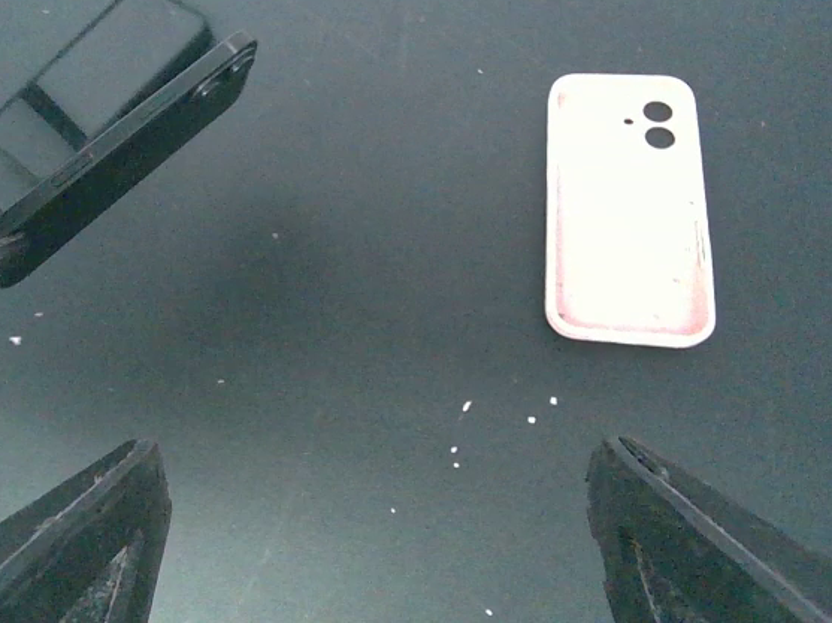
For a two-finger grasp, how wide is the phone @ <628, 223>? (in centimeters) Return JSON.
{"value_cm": 7.9}

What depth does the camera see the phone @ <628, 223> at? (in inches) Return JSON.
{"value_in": 11.8}

